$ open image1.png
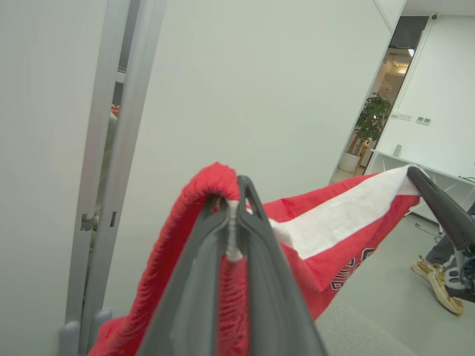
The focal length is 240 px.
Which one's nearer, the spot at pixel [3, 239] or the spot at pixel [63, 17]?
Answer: the spot at pixel [63, 17]
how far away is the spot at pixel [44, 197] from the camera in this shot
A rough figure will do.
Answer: 14 inches
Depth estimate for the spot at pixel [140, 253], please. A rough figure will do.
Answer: 21 inches
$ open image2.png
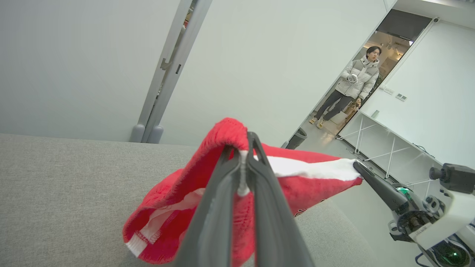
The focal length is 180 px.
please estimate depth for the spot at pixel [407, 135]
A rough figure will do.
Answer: 137 inches
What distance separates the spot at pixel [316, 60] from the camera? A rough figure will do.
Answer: 38 inches
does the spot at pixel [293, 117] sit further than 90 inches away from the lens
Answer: no
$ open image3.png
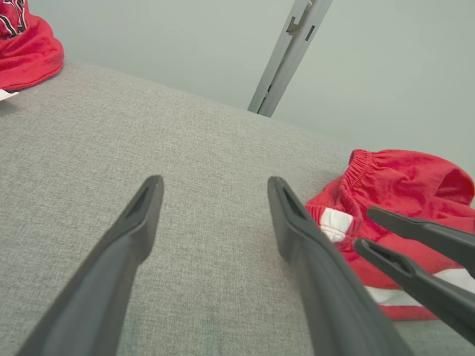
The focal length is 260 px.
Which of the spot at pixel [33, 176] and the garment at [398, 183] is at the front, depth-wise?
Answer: the spot at pixel [33, 176]
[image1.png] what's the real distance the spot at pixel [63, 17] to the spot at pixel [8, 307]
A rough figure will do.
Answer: 19 inches
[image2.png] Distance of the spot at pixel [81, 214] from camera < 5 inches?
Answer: no
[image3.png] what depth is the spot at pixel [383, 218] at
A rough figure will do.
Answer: 8 inches
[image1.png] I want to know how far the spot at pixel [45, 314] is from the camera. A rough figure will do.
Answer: 17 inches
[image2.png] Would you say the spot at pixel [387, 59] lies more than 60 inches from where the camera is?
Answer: yes
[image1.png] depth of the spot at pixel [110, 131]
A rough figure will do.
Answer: 16 inches
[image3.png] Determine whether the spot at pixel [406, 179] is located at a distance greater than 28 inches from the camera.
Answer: no
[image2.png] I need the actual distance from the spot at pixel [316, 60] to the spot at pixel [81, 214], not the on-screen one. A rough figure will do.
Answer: 42 inches
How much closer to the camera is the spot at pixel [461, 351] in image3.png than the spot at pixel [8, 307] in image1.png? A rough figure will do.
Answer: 6 inches
